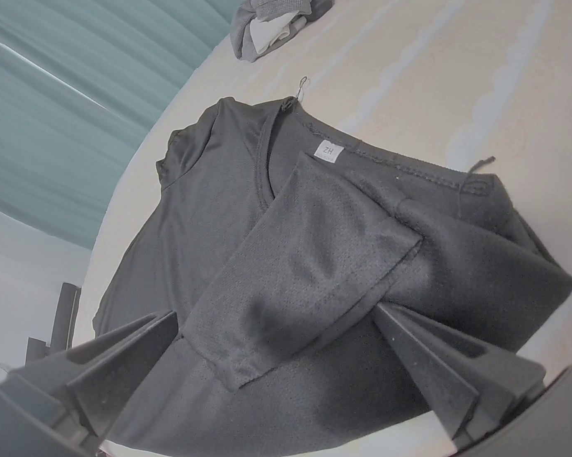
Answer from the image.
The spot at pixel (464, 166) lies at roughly 8 centimeters from the camera.
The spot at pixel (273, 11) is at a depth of 22 centimeters.
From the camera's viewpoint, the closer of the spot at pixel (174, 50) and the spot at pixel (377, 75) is the spot at pixel (377, 75).
